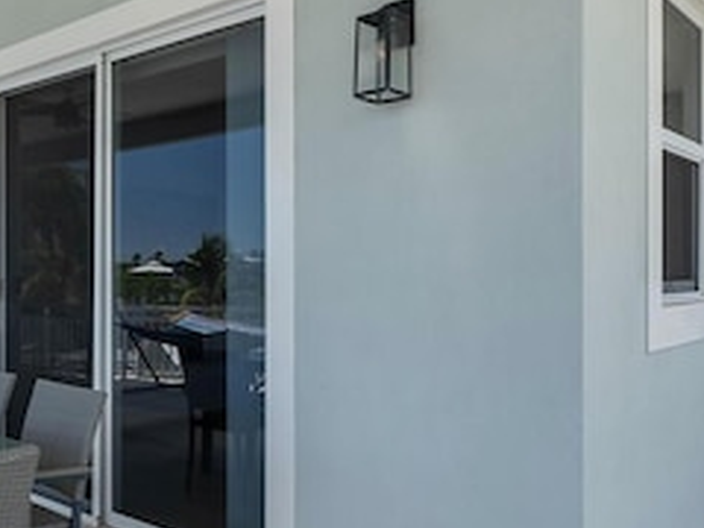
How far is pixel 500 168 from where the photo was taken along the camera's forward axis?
2361 millimetres

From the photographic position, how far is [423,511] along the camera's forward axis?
8.22ft

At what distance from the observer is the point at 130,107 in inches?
146

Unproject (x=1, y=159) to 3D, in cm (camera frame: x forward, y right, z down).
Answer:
(439, -199, -58)

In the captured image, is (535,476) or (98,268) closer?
(535,476)

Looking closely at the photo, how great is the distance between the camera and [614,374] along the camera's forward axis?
2.38 meters

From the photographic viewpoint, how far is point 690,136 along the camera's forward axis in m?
3.25

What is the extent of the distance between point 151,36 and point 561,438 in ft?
8.20

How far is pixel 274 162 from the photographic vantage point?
9.54ft

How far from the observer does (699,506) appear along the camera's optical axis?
10.3ft

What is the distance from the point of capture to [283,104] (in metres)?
2.88

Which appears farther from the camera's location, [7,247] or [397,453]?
[7,247]

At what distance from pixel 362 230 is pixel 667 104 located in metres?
1.35

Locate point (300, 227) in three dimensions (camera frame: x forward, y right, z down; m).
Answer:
(2.85, -0.19, -0.13)

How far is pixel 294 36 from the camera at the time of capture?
9.37 feet

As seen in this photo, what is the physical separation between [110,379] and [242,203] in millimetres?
1199

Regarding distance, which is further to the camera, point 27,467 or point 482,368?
point 482,368

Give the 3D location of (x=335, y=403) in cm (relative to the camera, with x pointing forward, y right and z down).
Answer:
(274, -6, 49)

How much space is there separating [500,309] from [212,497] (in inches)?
65.3

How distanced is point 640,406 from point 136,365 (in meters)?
2.23

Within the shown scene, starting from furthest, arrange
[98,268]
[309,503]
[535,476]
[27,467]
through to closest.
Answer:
[98,268] → [309,503] → [535,476] → [27,467]

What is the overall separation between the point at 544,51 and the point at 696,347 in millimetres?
1485

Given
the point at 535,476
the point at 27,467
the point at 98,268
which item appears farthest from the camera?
the point at 98,268
